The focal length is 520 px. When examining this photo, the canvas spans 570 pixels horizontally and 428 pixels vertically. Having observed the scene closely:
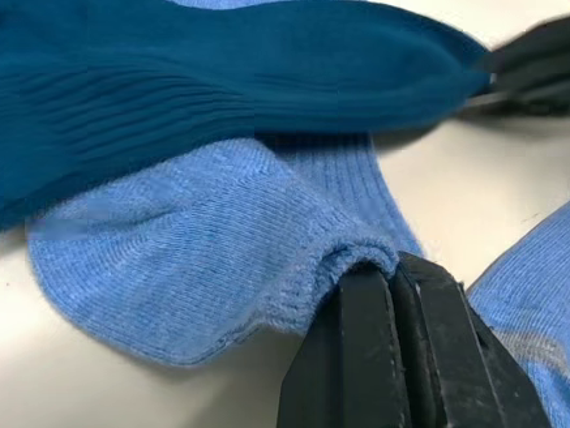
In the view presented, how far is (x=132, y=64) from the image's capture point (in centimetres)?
13.3

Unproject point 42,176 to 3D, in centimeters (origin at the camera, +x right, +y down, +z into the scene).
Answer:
(-5.2, -0.8, 11.7)

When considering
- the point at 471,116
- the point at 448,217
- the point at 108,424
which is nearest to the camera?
the point at 108,424

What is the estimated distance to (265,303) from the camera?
8.0 centimetres

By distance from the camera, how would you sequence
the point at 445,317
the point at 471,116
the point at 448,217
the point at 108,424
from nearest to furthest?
1. the point at 445,317
2. the point at 108,424
3. the point at 448,217
4. the point at 471,116

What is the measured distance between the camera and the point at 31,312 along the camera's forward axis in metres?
0.108

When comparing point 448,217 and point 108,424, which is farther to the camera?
point 448,217

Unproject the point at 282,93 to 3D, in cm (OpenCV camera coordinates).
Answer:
(-0.1, -3.6, 15.7)

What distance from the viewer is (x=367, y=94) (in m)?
0.170

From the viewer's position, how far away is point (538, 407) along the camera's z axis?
60 millimetres

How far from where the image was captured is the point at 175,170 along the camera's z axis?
0.417 ft

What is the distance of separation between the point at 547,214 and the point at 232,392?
0.126m

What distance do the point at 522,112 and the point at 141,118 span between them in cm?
14.7

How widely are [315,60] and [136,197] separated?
0.086 m

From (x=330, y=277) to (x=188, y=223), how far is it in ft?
0.173

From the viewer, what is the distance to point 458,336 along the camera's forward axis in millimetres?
66

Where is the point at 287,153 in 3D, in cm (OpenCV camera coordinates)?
(0.1, -1.8, 15.1)

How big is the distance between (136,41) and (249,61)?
0.034m

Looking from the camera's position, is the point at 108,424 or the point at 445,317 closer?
the point at 445,317

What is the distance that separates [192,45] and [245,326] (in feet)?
0.354

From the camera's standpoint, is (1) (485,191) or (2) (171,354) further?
(1) (485,191)

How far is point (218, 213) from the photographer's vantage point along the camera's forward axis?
121 mm

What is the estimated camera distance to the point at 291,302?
75mm
